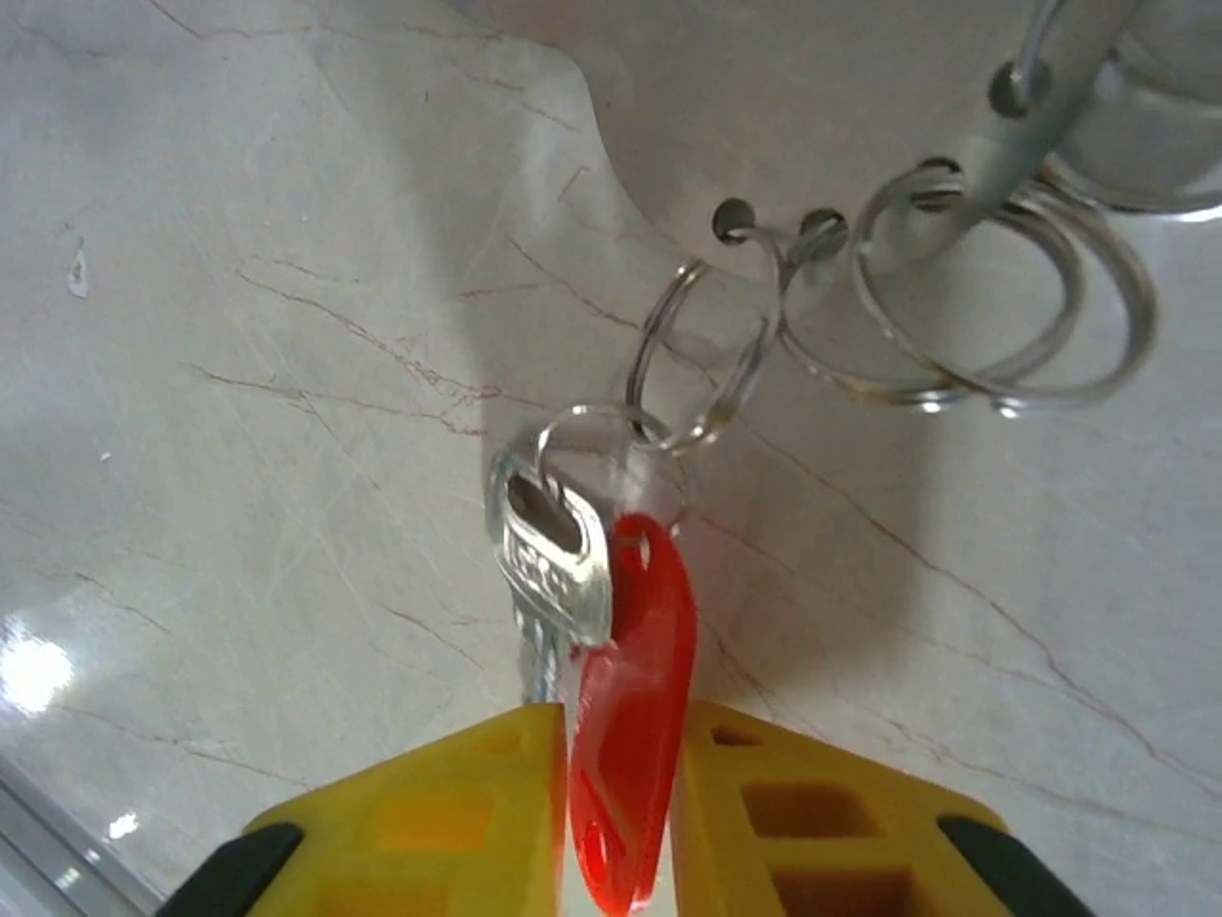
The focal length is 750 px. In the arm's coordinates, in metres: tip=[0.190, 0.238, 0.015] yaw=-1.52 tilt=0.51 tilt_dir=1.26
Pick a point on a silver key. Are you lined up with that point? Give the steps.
Silver key: at (558, 554)
Where the gripper would land: (614, 744)
Gap right in the picture: about -0.006 m
Gap up in the picture: about 0.025 m
Picture right, in the arm's axes = (cos(yaw), sin(yaw)) = (cos(-1.52), sin(-1.52)) = (0.051, -0.999)
Picture up, in the arm's axes = (-sin(yaw), cos(yaw)) = (0.999, 0.051)
Move = gap right * picture right + gap up * picture up = -0.006 * (0.051, -0.999) + 0.025 * (0.999, 0.051) = (0.025, 0.007) m
Target = tip + move = (0.190, 0.238) + (0.025, 0.007) = (0.215, 0.245) m
Distance to move = sqrt(0.025^2 + 0.007^2) = 0.026 m
Lined up (within 0.02 m)? 0.026 >= 0.02, so no
